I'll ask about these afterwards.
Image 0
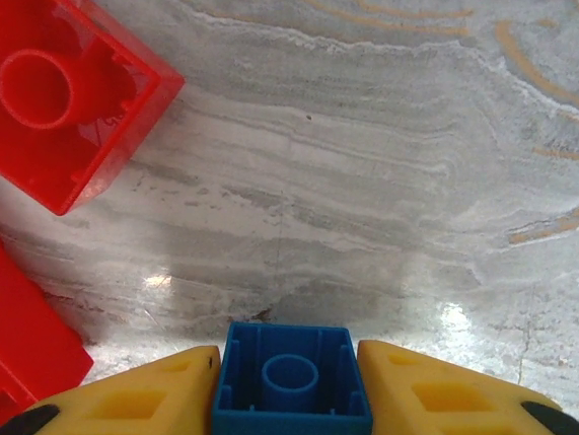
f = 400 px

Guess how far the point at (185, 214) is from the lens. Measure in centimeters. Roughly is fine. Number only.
10
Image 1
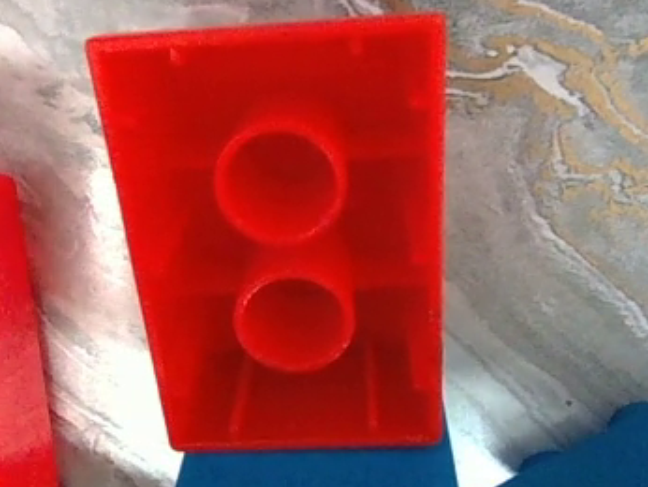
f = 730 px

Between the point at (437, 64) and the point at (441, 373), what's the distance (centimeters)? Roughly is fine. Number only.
3
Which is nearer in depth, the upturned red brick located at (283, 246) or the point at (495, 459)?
upturned red brick located at (283, 246)
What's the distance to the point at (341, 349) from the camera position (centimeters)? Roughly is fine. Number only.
8
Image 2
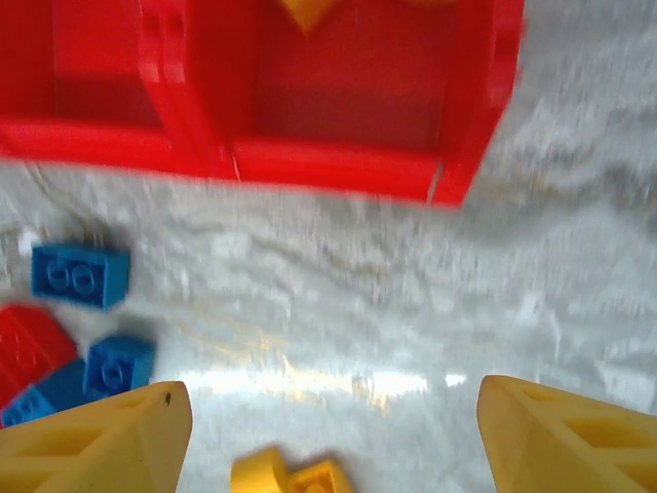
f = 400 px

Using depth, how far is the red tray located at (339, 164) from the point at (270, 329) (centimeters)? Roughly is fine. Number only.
11
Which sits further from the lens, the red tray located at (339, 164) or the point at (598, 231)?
point at (598, 231)
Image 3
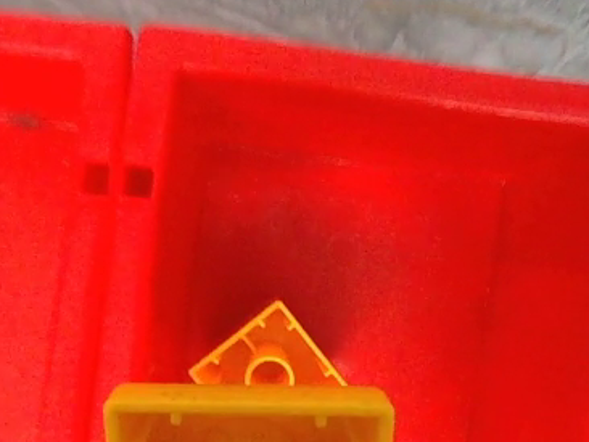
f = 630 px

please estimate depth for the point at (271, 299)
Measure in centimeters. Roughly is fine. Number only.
21
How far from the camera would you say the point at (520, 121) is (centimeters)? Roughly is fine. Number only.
15
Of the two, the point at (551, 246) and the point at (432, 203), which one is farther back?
point at (432, 203)
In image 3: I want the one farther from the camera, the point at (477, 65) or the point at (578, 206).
point at (477, 65)
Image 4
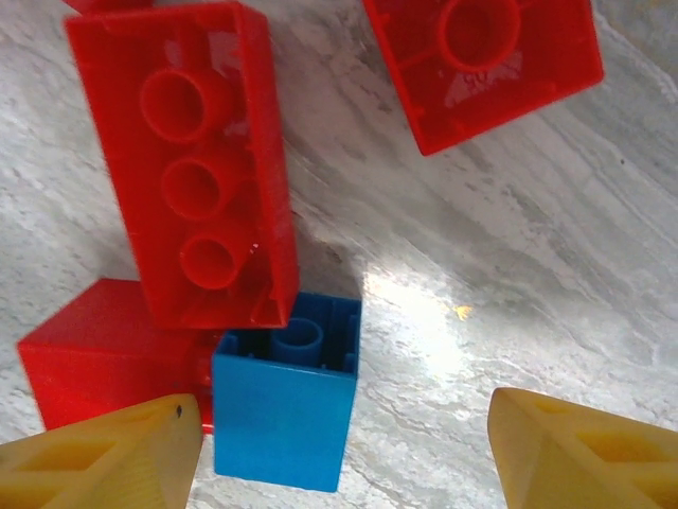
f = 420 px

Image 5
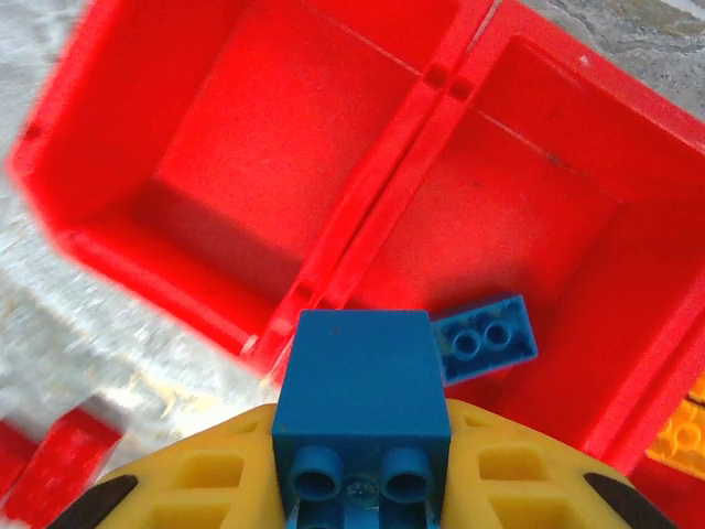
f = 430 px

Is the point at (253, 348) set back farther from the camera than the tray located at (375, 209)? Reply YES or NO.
YES
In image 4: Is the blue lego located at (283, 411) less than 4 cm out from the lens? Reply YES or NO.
NO
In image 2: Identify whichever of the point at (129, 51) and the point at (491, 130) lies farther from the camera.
point at (129, 51)
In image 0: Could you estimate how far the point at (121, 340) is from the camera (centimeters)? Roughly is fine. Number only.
11
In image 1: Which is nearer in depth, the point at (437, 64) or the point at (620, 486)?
point at (437, 64)
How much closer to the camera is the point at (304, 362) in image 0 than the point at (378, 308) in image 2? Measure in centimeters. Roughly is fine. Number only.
14
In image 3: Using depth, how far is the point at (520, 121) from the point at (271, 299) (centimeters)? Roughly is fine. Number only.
10
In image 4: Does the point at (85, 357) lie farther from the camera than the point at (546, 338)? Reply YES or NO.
NO
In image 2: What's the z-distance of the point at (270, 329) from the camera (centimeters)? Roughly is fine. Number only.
24
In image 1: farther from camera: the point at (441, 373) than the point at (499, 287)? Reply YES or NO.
NO
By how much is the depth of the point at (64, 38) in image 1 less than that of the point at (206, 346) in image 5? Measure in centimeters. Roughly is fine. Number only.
15
